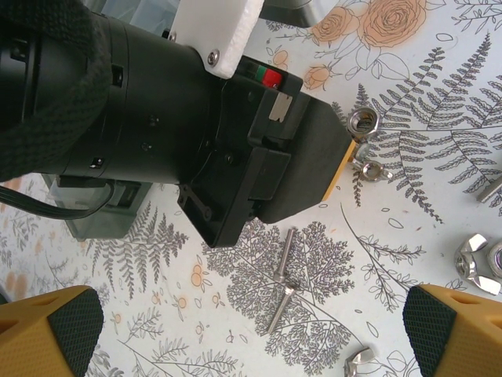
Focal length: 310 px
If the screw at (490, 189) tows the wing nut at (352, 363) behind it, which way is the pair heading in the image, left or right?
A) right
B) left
A)
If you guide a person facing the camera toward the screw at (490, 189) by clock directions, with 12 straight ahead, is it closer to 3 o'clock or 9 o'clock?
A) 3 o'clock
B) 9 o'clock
B)
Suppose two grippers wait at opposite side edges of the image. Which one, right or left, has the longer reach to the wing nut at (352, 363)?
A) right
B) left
B)
